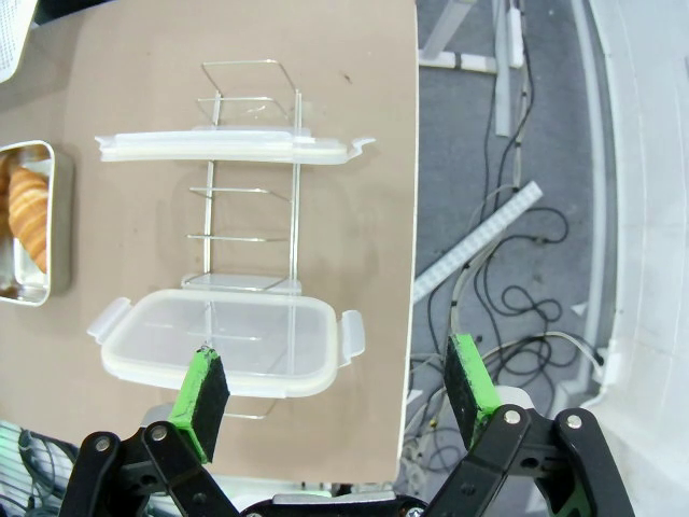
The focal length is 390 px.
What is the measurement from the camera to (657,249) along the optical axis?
3.272ft

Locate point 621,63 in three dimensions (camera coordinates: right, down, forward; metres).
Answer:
(1.036, -0.757, 1.057)

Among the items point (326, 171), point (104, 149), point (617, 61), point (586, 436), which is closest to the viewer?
point (586, 436)

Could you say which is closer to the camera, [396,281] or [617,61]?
[396,281]

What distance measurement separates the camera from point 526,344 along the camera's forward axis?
1.329 m

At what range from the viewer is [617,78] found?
1.102 m

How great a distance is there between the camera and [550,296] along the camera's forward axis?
1309 millimetres

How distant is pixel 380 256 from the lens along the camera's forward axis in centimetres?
39.4

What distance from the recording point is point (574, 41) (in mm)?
1206

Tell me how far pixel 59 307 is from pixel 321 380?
364mm

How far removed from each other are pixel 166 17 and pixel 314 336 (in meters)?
0.400

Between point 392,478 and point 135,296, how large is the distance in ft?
1.208

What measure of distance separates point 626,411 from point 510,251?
2.450 ft

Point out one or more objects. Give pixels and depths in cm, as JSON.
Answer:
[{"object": "rack", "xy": [253, 215], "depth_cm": 38.8}]

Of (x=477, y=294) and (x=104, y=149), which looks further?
(x=477, y=294)

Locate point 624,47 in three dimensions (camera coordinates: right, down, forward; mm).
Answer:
(1038, -806, 1016)

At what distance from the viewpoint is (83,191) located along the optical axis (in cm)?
38.2

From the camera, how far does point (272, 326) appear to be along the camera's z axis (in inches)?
12.73
